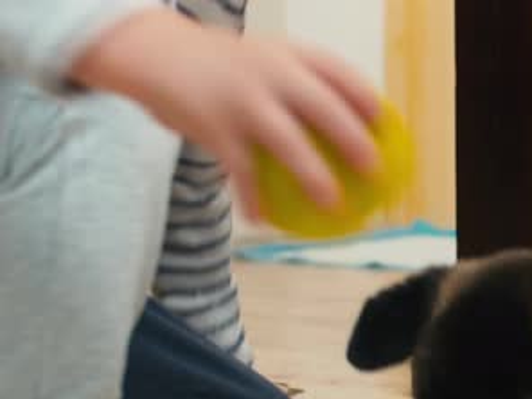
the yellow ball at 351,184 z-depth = 810 mm
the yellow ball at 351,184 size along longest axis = 66 mm
